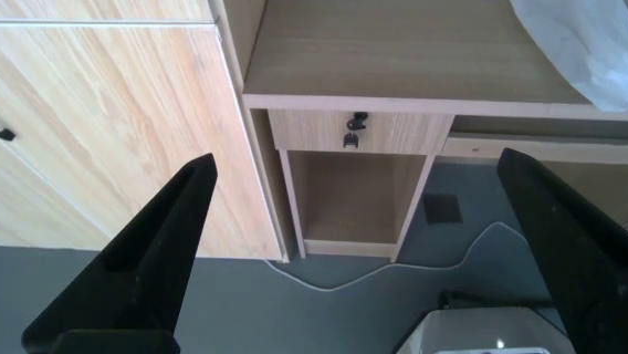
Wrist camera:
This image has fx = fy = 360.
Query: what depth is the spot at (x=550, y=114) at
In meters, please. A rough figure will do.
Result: approx. 0.52 m
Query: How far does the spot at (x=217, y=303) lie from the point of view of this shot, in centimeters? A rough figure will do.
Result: approx. 106 cm
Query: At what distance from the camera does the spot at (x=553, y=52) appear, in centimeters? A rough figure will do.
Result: approx. 53 cm
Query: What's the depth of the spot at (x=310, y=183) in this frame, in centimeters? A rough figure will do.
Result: approx. 110 cm
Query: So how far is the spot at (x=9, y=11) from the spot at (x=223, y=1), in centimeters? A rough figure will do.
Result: approx. 26 cm
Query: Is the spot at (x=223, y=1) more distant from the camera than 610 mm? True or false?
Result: false
